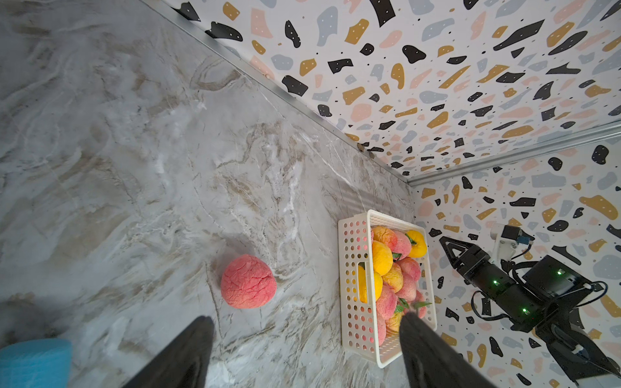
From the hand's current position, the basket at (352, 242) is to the right.
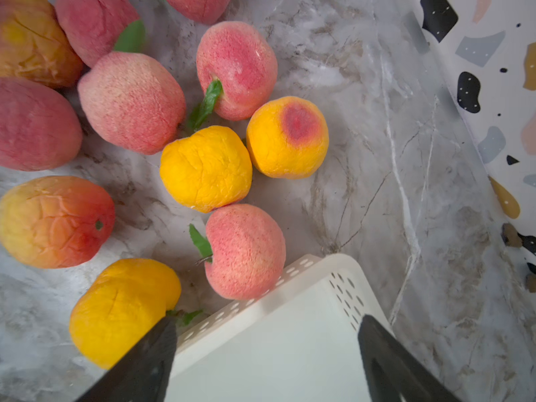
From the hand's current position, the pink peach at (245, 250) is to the left.
